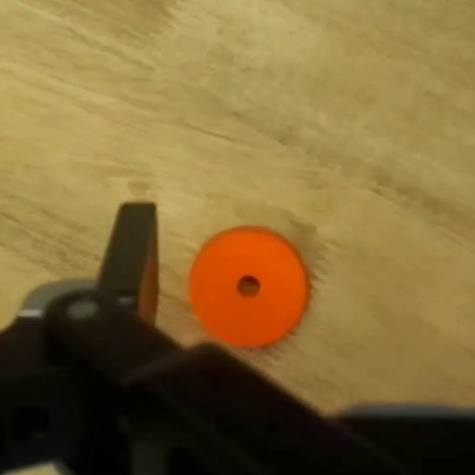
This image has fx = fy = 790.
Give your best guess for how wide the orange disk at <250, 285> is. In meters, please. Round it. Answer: 0.04m.
